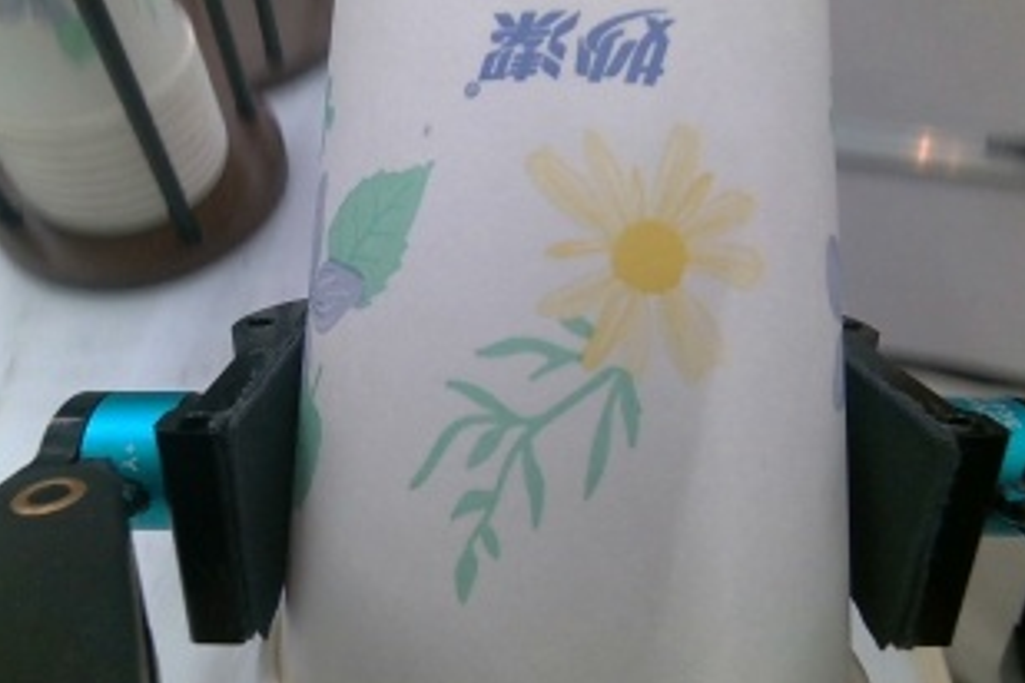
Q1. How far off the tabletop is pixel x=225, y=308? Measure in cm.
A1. approx. 0.0 cm

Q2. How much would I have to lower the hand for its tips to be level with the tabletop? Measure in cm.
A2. approx. 9.6 cm

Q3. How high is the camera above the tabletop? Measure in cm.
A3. approx. 19.3 cm

